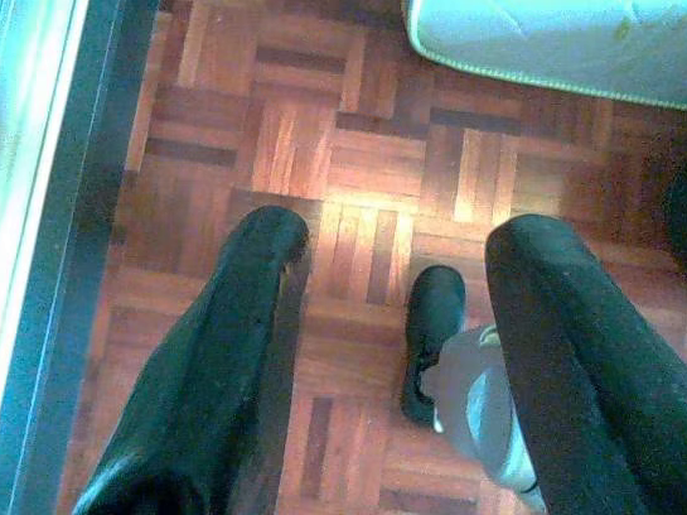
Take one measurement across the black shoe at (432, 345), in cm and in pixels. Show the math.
Actual size ≈ 19.1 cm
Edge pixels: (424, 424), (441, 267)
Apparent size = √((441 − 424)² + (424 − 267)²) = 158 px
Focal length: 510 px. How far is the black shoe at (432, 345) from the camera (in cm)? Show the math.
Depth = focal length × actual size / apparent size = 510 × 19.1 / 158 = 61.7 cm
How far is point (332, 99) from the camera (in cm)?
66.5
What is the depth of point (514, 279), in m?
0.09
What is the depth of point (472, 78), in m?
0.67
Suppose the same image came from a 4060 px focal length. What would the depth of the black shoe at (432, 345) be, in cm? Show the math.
Depth = focal length × actual size / apparent size = 4060 × 19.1 / 158 = 490.8 cm
